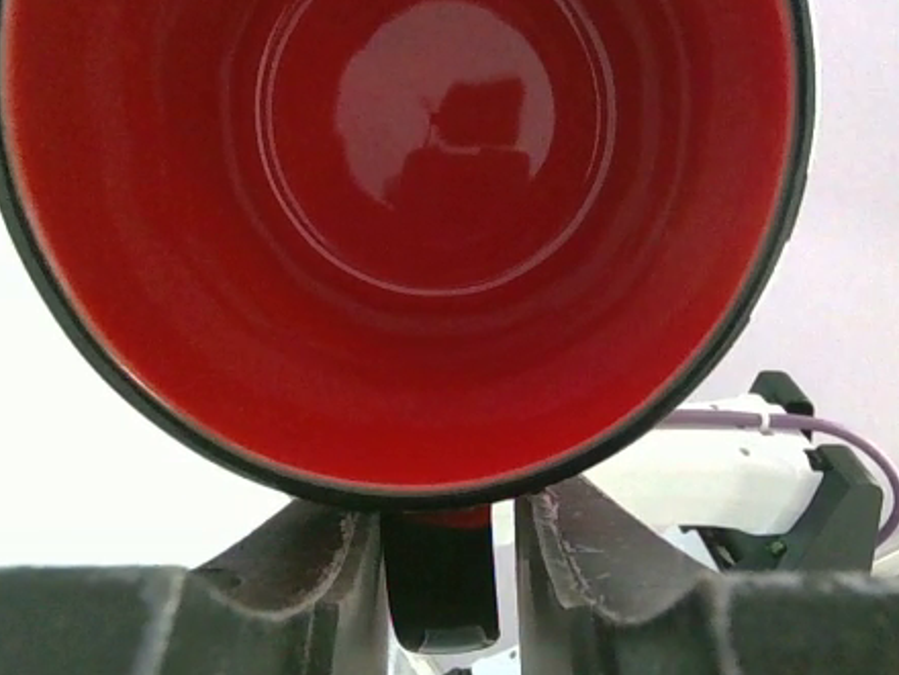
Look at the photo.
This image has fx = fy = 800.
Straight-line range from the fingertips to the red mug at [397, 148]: 53 mm.
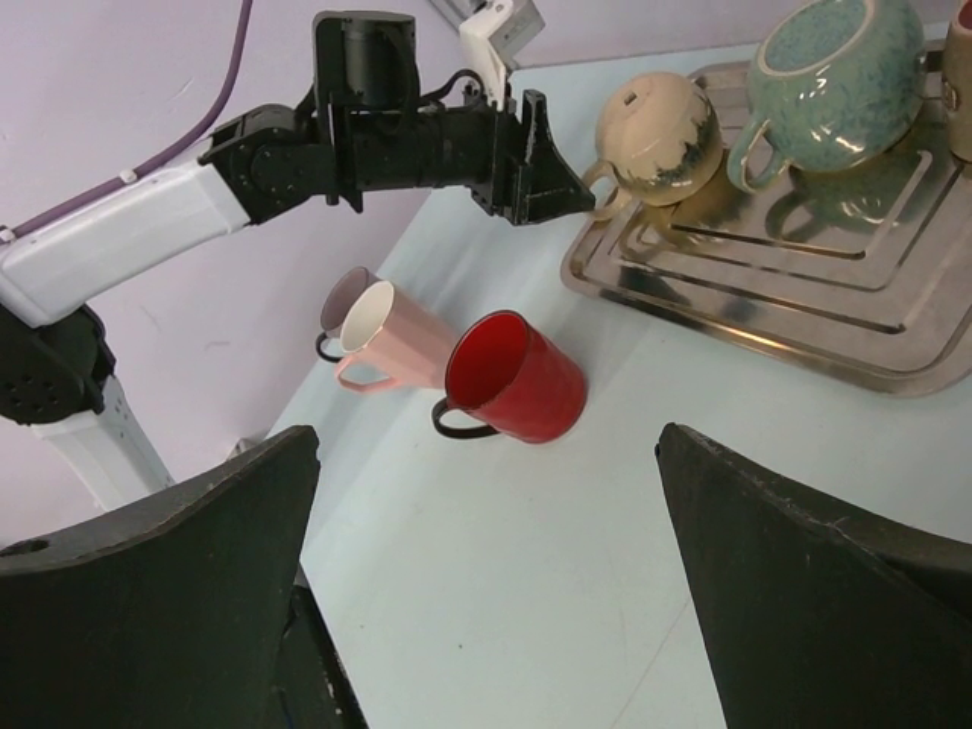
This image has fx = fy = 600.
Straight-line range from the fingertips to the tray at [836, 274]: 343 mm.
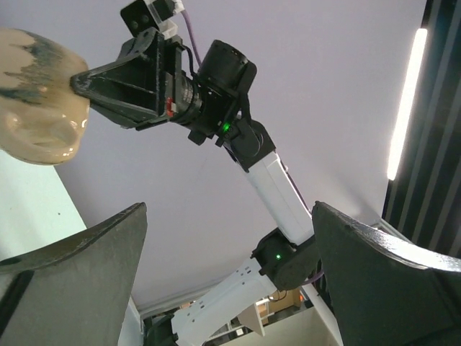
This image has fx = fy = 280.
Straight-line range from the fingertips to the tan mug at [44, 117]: 169 mm.
